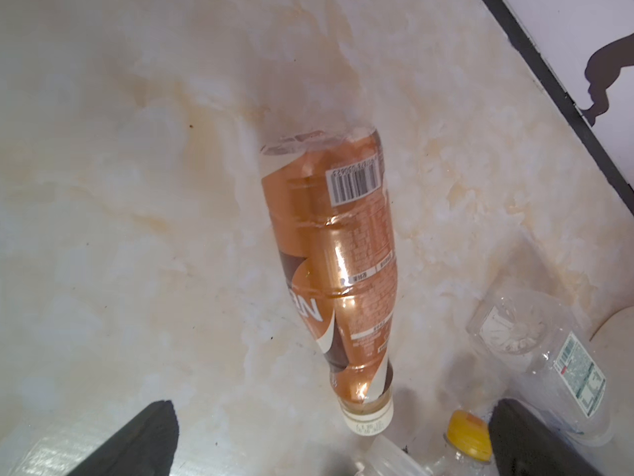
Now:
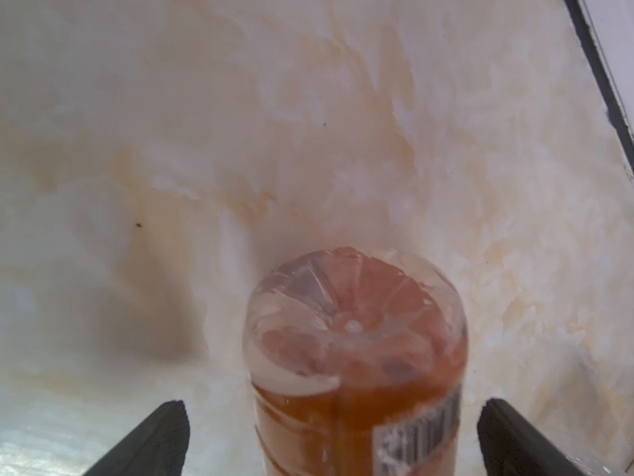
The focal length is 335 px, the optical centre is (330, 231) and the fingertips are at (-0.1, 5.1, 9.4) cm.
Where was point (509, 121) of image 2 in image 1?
[427, 51]
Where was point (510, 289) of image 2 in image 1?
[449, 175]
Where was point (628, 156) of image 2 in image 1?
[538, 75]
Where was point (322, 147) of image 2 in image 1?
[295, 75]
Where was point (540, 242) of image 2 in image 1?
[469, 140]
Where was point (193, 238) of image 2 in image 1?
[223, 134]
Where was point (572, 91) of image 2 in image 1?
[474, 26]
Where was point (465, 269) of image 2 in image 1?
[410, 159]
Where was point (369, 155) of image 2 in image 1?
[327, 79]
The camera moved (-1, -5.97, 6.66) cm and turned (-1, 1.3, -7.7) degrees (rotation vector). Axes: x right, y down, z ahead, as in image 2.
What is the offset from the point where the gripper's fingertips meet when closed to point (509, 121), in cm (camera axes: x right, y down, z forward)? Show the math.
Match in image 1: (427, 51)
Lens distortion: small
Corrected for the turn = (427, 51) rotated by (1, -1.3, 7.7) degrees = (443, 59)
Parallax in x = 443 - 509 = -66 px
Pixels from centre = 443 - 330 = 113 px
Depth = (focal length * move right - pixels from centre * move ahead) / parallax = (335 * (-1) - 113 * 6.66) / (-66) = (-335 - 752.58) / (-66) = -1087.58 / (-66) = 16.5 cm
Right of the camera ~ 8.8 cm
Down from the camera ~ -5.0 cm
From the fingertips = (right, down, depth) - fingertips = (8.8, -5.0, 16.5) - (-0.1, 5.1, 9.4) = (8.9, -10.1, 7.1) cm
Would the fingertips close on that exact spot? no
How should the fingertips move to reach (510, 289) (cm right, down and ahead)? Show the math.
Match in image 1: (449, 175)
Lens distortion: small, but non-square pixels can throw off triangulation
Depth ~ 17.9 cm
Right of the camera ~ 9.6 cm
Down from the camera ~ 2.9 cm
From the fingertips = (right, down, depth) - fingertips = (9.6, 2.9, 17.9) - (-0.1, 5.1, 9.4) = (9.7, -2.2, 8.5) cm
Would the fingertips close on that exact spot? no
